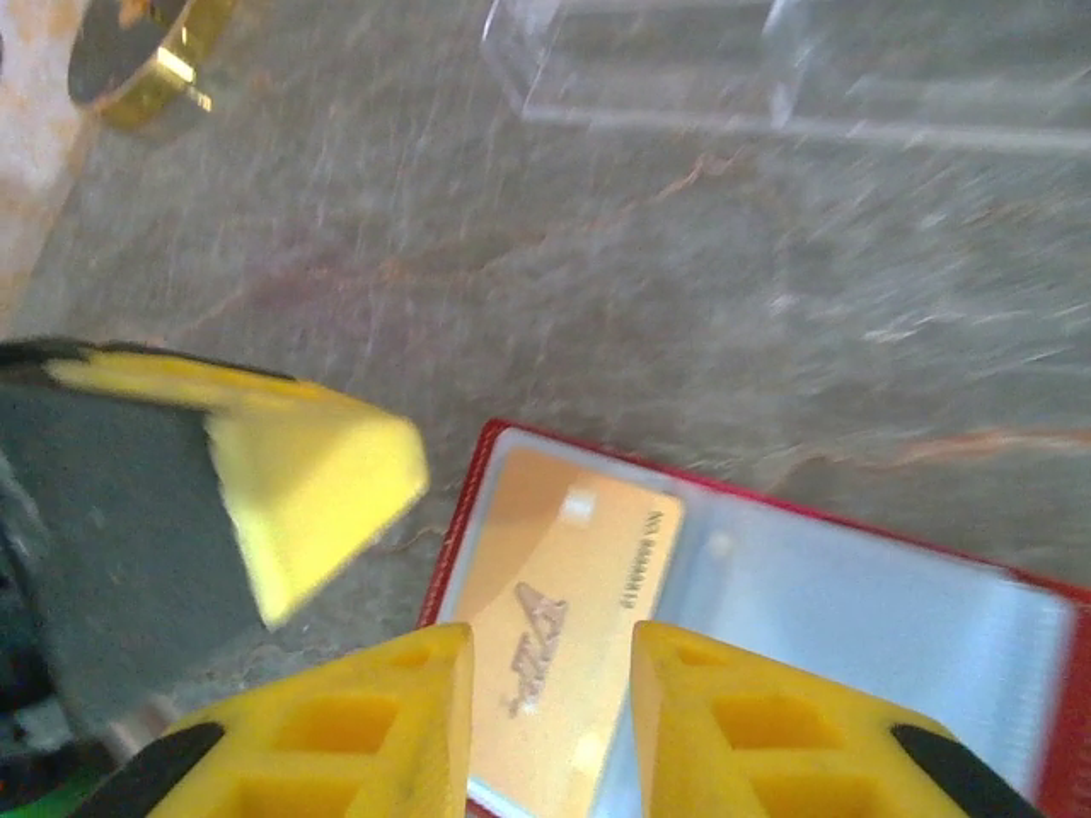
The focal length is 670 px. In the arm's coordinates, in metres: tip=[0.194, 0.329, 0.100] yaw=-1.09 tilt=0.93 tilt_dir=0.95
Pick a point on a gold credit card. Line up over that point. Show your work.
Gold credit card: at (573, 549)
Going straight down, the gripper lands at: (731, 647)
Offset right in the image ≈ -0.037 m
Offset up in the image ≈ 0.025 m
Image right, in the arm's axes = (cos(yaw), sin(yaw)) = (cos(-1.09), sin(-1.09)) = (0.462, -0.887)
Image up, in the arm's axes = (-sin(yaw), cos(yaw)) = (0.887, 0.462)
Move = offset right · image right + offset up · image up = -0.037 · (0.462, -0.887) + 0.025 · (0.887, 0.462) = (0.005, 0.044) m
Target = tip + move = (0.194, 0.329) + (0.005, 0.044) = (0.199, 0.373) m
Distance to move = √(0.005² + 0.044²) = 0.044 m
Already lined up (within 0.02 m)? 0.044 ≥ 0.02, so no
